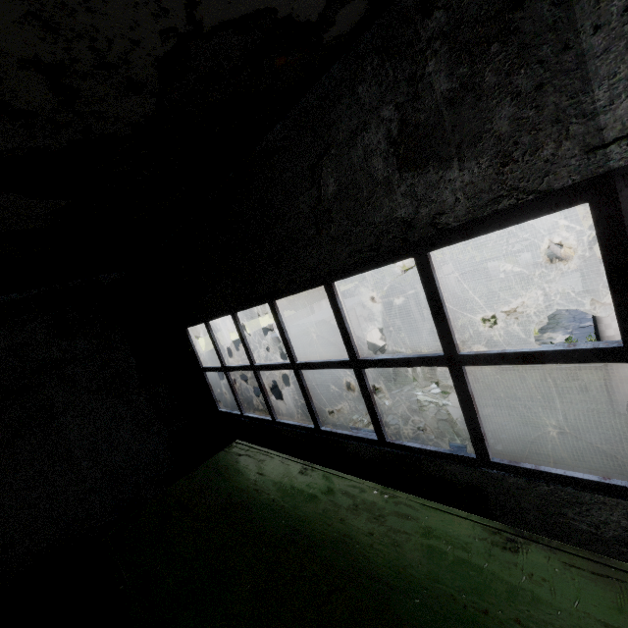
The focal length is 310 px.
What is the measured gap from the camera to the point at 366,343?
14047mm

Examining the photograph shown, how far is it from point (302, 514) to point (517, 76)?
3.94 m

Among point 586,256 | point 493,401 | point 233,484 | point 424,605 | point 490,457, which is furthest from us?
point 493,401

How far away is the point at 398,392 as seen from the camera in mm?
11555

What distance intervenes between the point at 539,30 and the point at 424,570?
3.59 metres

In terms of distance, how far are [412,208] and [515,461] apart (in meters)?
2.68

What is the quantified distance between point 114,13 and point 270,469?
434cm

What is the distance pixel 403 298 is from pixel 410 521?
1653 centimetres

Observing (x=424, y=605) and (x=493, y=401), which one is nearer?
(x=424, y=605)

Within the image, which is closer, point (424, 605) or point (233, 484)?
point (424, 605)

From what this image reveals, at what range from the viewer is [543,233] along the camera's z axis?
22.7 feet

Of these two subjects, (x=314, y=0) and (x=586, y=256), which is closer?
(x=314, y=0)

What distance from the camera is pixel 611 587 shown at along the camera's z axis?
5.56ft

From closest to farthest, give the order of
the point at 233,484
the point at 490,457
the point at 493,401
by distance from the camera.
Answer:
the point at 490,457 < the point at 233,484 < the point at 493,401

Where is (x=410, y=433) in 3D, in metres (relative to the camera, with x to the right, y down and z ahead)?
(2.46, 3.04, 8.00)

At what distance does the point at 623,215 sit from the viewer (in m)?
2.02

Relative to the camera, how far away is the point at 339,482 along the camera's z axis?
130 inches

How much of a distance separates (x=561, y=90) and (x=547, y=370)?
32.1 feet

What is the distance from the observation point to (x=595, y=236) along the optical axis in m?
6.40

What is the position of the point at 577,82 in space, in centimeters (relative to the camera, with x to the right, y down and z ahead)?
(163, -143, 194)

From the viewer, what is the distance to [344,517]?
280cm

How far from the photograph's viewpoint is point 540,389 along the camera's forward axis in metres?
9.00

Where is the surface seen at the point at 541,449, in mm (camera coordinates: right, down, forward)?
(4954, 2964, 6848)
